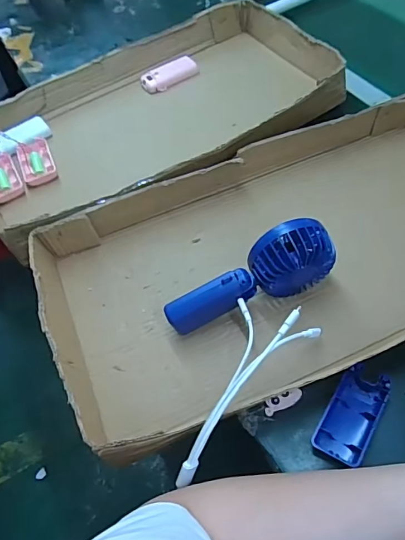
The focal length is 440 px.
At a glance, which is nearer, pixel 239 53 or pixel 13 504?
pixel 239 53

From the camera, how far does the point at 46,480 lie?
1.123 m

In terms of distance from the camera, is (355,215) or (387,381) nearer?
(387,381)

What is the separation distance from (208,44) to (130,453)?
27.02 inches

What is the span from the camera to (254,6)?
76.2 centimetres

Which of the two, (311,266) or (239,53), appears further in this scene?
(239,53)

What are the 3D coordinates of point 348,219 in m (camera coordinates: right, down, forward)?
(0.180, -0.060, 0.529)

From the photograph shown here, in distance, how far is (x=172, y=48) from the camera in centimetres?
77.3

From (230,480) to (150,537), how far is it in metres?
0.094

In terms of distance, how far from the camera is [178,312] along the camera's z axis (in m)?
0.450

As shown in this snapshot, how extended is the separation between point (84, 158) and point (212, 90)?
0.753ft

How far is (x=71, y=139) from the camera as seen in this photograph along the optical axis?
70.2cm

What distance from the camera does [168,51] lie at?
0.772m

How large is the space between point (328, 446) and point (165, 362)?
0.184m

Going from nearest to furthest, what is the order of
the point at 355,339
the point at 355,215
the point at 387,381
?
the point at 387,381 < the point at 355,339 < the point at 355,215

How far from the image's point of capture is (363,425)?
0.375 m

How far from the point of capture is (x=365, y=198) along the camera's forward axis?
54.6 cm

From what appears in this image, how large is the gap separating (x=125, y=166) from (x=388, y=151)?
36.7 cm

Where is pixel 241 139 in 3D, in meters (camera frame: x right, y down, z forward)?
(0.052, -0.161, 0.566)

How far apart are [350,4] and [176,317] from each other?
0.743 m

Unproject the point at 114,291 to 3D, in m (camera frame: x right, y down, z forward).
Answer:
(-0.100, 0.027, 0.523)

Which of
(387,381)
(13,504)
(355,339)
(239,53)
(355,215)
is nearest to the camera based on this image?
(387,381)

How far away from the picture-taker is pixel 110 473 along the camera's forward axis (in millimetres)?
1107
